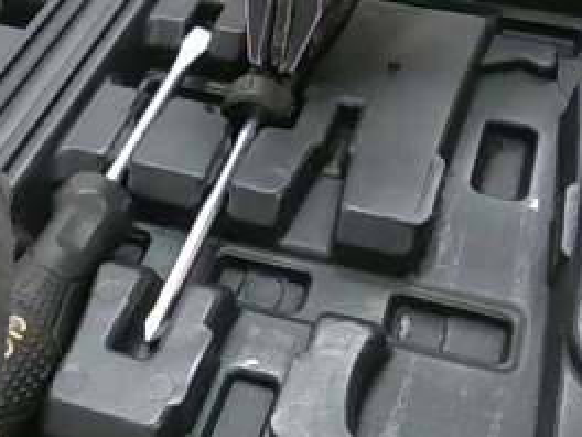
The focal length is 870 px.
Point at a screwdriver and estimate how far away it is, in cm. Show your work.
Position in the image: (91, 221)
Edges: (55, 204), (121, 238)
Apparent size = √((121 - 55)² + (238 - 204)²) = 74 px
True size ≈ 1.7 cm
Distance from the camera = focal length · true size / apparent size = 870 · 1.7 / 74 = 20.0 cm
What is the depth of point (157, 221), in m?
0.223
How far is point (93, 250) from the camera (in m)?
0.201
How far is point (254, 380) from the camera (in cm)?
19.2
